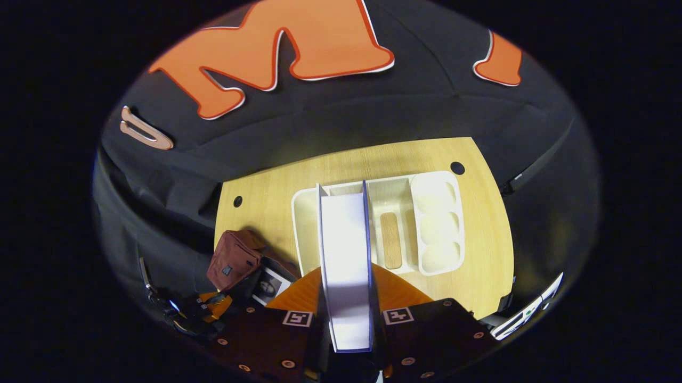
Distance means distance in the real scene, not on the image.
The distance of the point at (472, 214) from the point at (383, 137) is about 365 millimeters.
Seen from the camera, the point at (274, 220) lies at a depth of 537 millimeters.
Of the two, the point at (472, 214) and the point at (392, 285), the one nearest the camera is the point at (392, 285).
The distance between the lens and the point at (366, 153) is 551 millimeters.
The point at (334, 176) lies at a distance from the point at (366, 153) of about 140 millimeters.
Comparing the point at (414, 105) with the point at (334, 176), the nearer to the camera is the point at (414, 105).
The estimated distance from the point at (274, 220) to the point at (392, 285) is 510 millimeters.
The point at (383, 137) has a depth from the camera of 428 millimeters.
